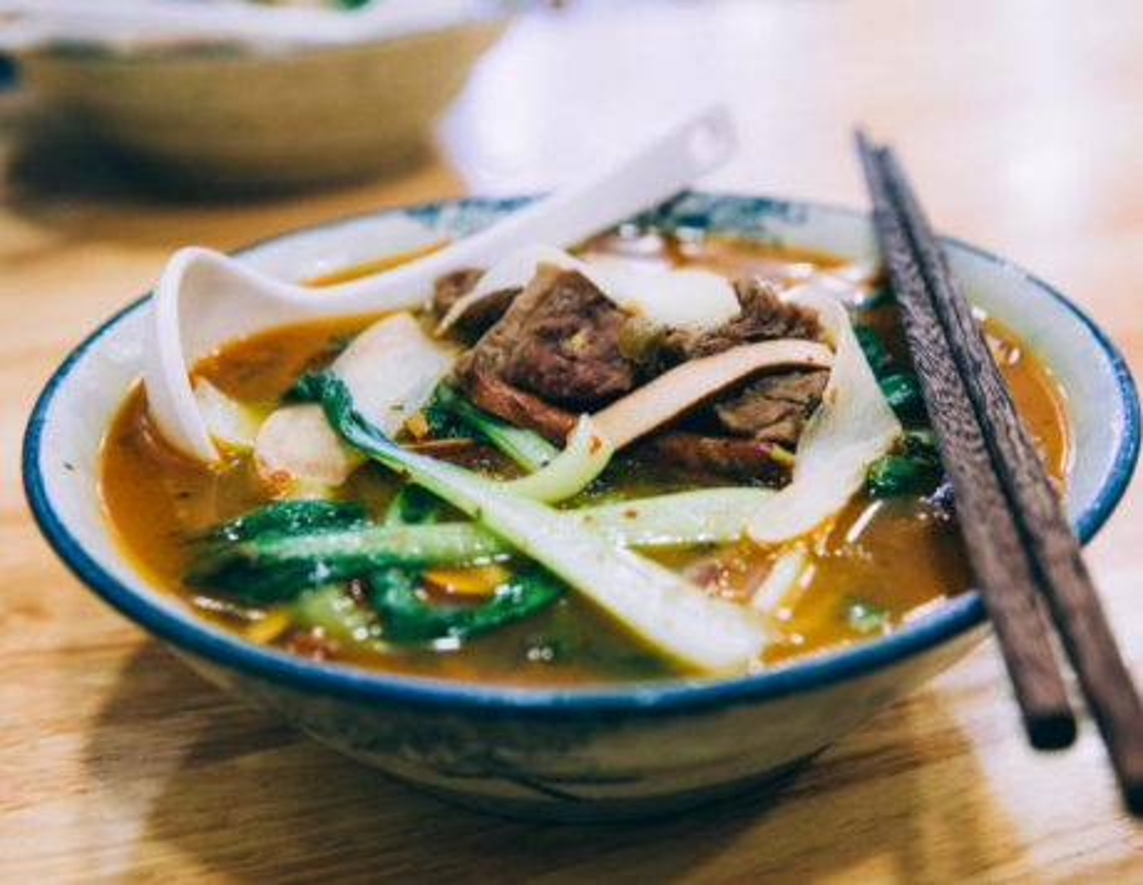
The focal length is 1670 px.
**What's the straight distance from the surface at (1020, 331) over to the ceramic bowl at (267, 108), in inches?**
My estimate is 10.8in.

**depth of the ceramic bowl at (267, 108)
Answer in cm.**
54.3cm.

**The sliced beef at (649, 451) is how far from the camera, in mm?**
342mm or so.

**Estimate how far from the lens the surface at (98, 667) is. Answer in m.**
Depth: 0.350m.

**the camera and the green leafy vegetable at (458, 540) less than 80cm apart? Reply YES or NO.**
YES

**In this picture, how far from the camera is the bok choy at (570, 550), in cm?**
30.7cm, roughly.

